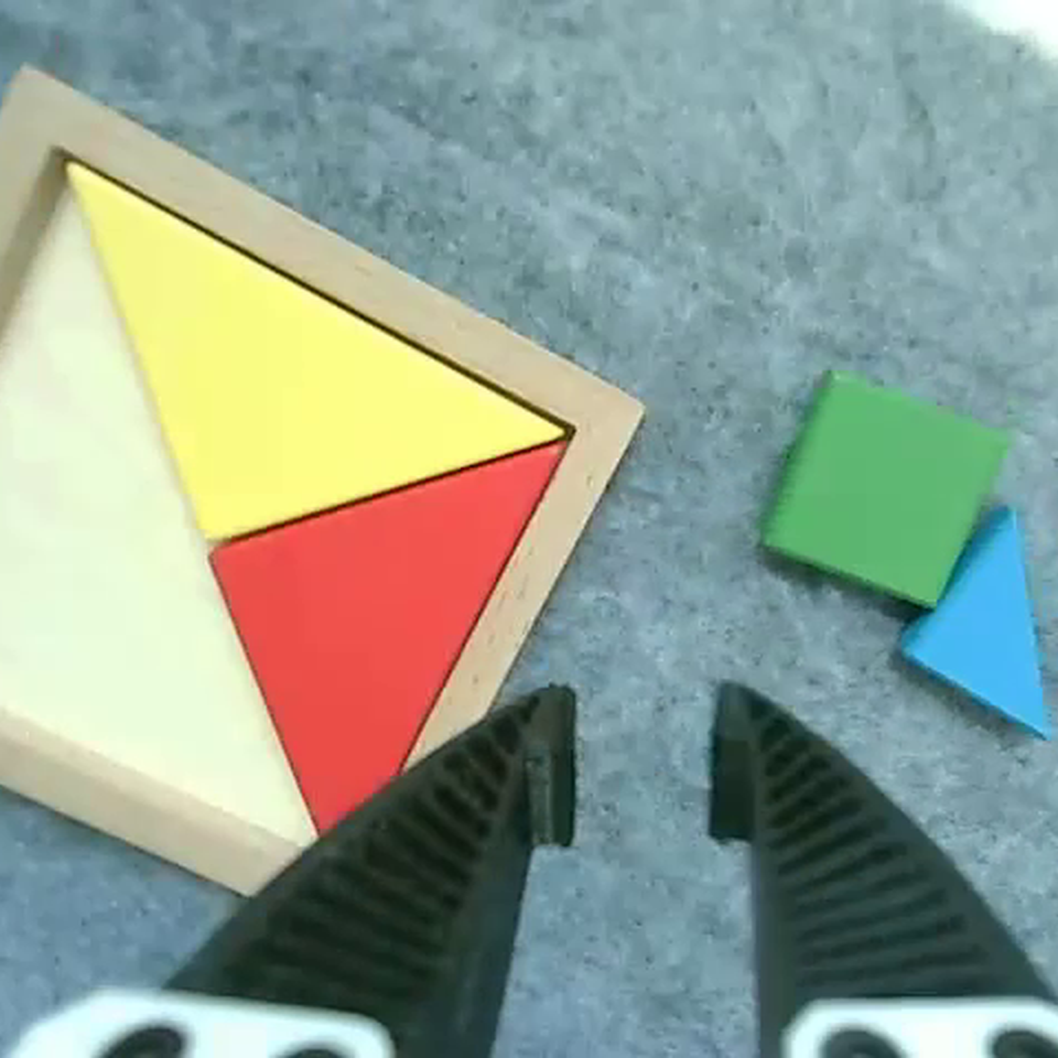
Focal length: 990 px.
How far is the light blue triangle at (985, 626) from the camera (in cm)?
18.0
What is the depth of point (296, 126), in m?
0.177
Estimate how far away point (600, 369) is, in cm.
18.5
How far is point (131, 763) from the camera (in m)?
0.194
